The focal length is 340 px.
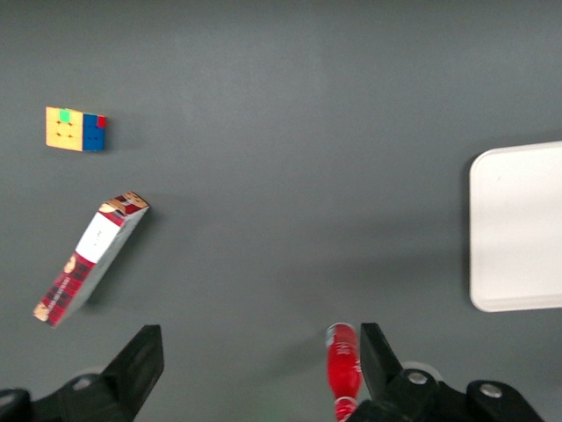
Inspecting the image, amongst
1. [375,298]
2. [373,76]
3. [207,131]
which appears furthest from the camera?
[375,298]

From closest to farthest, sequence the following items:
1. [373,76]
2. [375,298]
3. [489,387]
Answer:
1. [489,387]
2. [373,76]
3. [375,298]

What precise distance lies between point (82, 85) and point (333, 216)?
455 mm

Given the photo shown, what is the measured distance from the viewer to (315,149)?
0.54m

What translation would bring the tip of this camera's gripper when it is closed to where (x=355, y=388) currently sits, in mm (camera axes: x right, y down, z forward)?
(112, 189, 312)

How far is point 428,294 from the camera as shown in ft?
1.89

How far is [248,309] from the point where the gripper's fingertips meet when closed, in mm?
459

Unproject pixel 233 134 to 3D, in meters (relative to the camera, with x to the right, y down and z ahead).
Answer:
(-0.081, -0.130, 0.543)

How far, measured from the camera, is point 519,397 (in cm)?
9.3

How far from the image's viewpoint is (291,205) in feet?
1.84

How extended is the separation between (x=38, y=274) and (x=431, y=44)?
2.521 ft

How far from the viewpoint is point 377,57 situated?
505 mm

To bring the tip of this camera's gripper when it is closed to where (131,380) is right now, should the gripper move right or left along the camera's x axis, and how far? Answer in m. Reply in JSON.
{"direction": "left", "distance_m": 0.041}

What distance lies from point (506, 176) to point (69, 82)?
27.82 inches

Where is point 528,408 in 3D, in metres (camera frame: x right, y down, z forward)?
(0.064, 0.050, 0.088)

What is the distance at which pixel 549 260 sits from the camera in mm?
549

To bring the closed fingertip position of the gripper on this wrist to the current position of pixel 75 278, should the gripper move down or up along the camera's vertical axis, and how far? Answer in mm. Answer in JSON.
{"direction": "down", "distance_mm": 44}

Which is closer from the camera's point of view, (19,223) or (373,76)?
(373,76)

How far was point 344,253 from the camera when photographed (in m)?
0.57

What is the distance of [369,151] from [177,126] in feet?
1.01

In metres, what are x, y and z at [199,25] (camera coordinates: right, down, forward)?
(-0.127, -0.289, 0.513)

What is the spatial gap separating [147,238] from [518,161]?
2.015ft

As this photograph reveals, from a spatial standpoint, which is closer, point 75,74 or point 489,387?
point 489,387

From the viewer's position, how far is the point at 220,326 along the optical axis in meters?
0.62

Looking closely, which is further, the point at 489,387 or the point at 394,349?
the point at 394,349

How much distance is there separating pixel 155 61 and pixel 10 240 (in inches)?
16.34

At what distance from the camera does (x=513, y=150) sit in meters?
0.52
